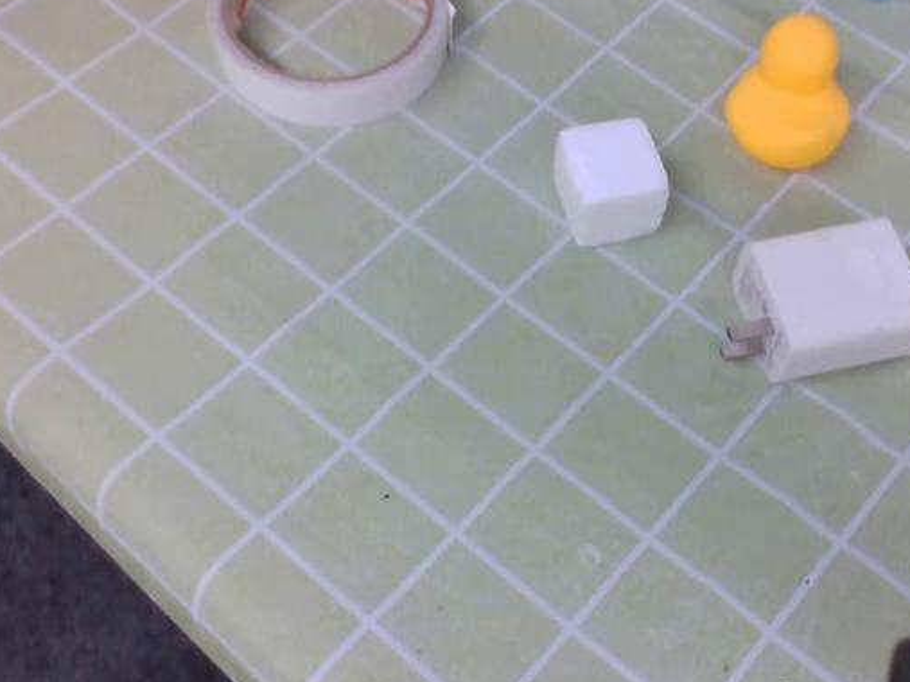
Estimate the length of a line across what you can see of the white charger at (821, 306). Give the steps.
Physical span ≈ 4.9 cm
Endpoints: (807, 231), (834, 369)
Span in the image = √((834 − 807)² + (369 − 231)²) = 141 px
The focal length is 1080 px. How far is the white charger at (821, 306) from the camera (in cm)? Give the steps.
Distance = focal length × physical span ÷ span in the image = 1080 × 4.9 ÷ 141 = 37.5 cm
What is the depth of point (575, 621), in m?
0.345
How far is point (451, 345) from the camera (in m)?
0.389
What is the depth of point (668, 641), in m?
0.343
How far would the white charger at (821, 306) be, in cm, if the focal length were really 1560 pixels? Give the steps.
Distance = focal length × physical span ÷ span in the image = 1560 × 4.9 ÷ 141 = 54.2 cm
